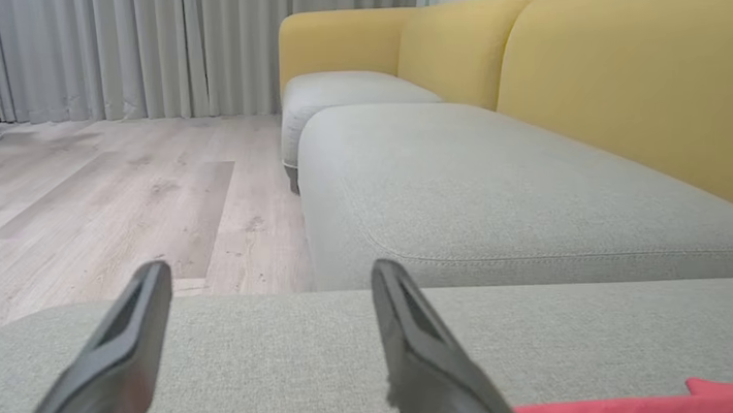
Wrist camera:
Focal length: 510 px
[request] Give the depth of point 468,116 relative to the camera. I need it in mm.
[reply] Looks like 1419 mm.
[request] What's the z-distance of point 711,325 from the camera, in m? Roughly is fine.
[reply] Estimated at 0.39 m.
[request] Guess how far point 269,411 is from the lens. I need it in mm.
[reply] Somewhere near 278 mm.
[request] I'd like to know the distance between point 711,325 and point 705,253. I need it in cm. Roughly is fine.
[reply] Approximately 31 cm.
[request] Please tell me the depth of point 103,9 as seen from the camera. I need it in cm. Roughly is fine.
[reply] Roughly 323 cm from the viewpoint.
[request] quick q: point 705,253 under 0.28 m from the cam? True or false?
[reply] false
